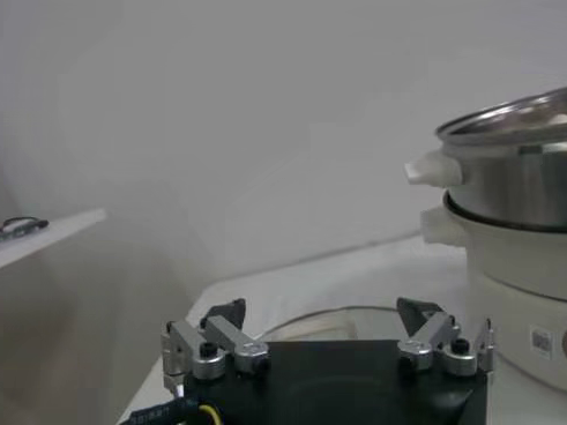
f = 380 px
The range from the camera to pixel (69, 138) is 73.3 centimetres.
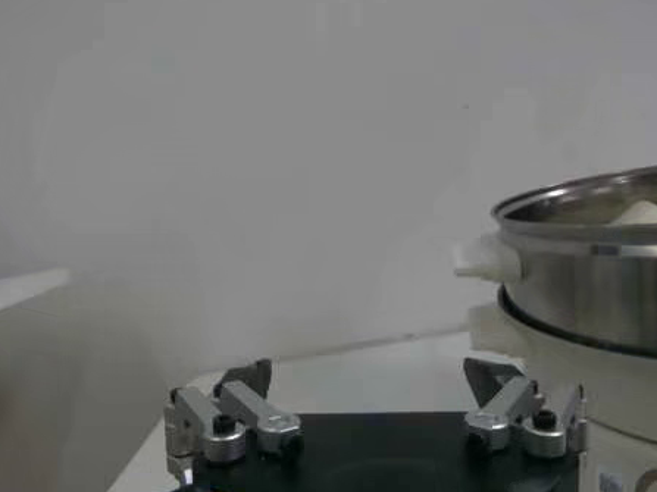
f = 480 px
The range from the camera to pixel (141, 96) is 69.5 centimetres.
